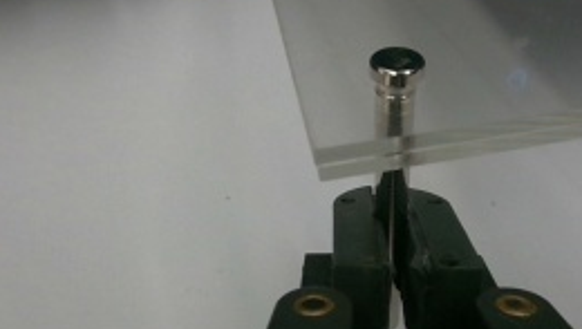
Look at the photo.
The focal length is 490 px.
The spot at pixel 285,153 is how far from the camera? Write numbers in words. sixteen centimetres
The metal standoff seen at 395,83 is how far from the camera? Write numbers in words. eight centimetres
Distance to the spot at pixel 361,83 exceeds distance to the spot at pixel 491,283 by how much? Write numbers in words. eleven centimetres
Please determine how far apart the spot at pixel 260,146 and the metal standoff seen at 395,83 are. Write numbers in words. nine centimetres
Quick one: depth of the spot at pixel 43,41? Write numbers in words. twenty-two centimetres
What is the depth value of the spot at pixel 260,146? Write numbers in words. seventeen centimetres
